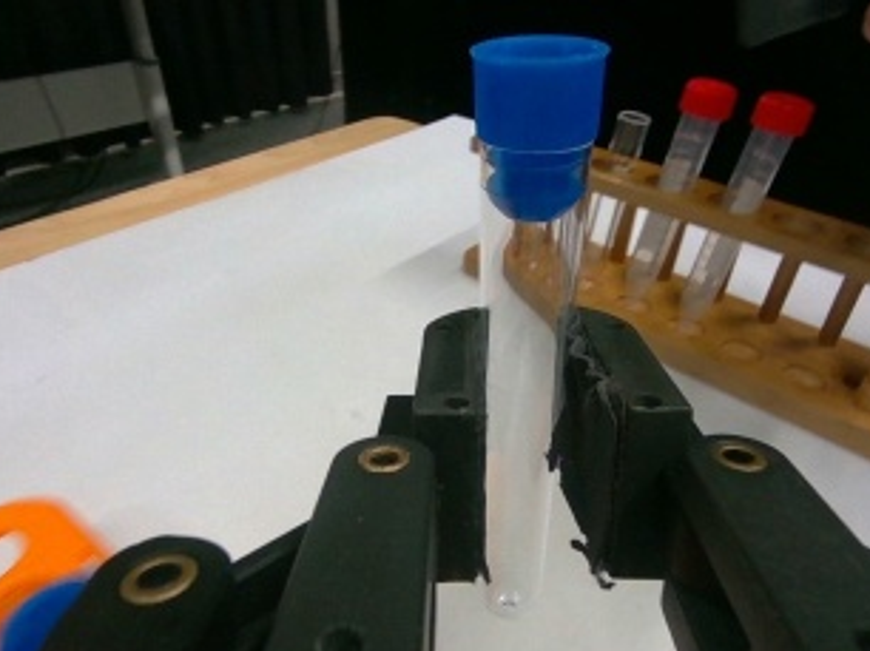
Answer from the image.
the blue cap @ (538, 72) long side = 2 centimetres
dist the wooden rack @ (831, 385) to the blue cap @ (538, 72) = 29 centimetres
the wooden rack @ (831, 385) distance to camera = 29 centimetres
